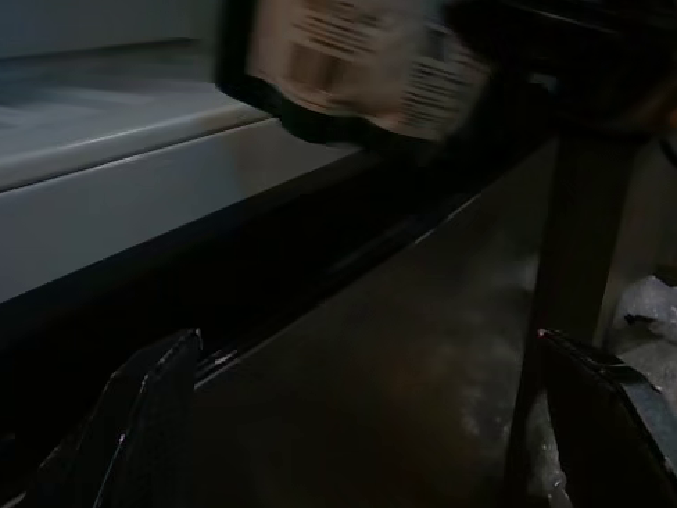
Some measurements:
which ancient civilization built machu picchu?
the inca

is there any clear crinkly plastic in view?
yes, on the right

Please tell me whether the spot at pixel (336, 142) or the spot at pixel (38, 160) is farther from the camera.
the spot at pixel (336, 142)

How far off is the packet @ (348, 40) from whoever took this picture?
211 mm

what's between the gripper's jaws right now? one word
nothing

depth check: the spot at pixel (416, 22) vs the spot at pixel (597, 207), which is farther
the spot at pixel (597, 207)

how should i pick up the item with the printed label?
grip it gently but firmly near the middle so you don't crush or tear it.

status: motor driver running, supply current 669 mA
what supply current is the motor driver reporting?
669 mA

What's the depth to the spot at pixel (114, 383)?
82 mm

